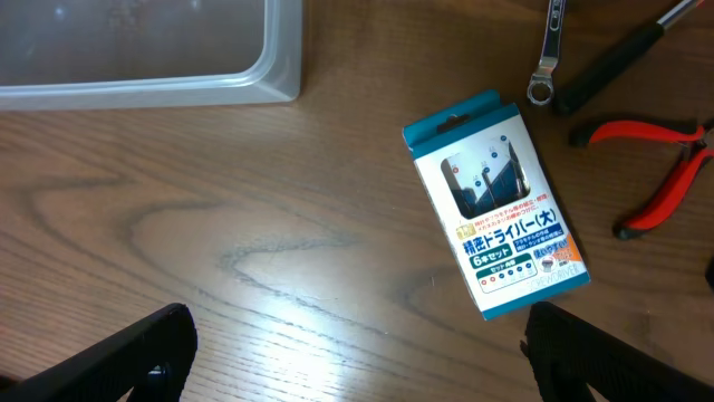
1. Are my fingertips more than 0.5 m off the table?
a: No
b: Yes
a
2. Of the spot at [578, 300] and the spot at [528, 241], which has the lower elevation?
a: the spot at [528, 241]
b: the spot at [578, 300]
b
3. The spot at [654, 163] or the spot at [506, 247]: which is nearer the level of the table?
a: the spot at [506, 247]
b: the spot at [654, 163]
b
